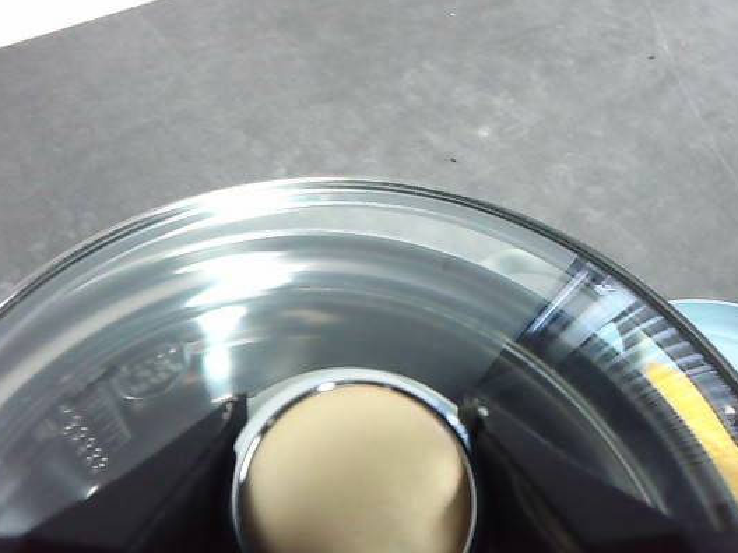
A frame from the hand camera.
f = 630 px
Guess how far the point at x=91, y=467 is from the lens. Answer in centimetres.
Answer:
Looks like 15.9 centimetres.
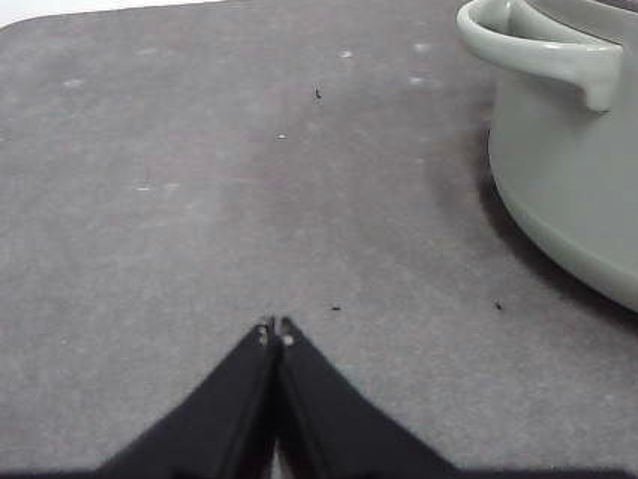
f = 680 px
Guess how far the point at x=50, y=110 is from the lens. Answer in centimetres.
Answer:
Looks like 52.6 centimetres.
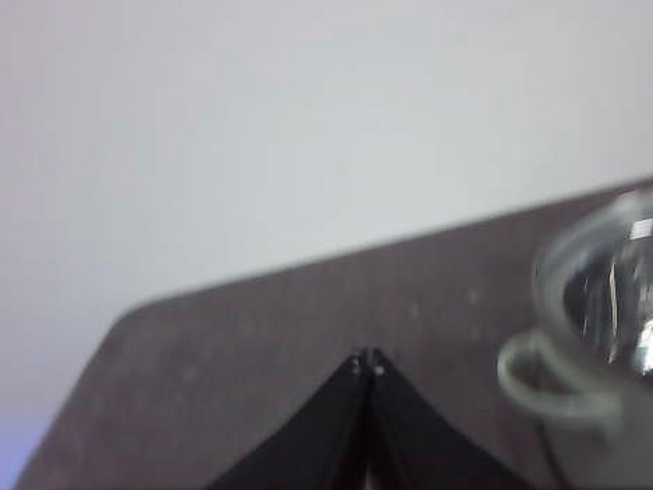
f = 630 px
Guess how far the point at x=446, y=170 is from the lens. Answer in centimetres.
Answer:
Looks like 81.3 centimetres.
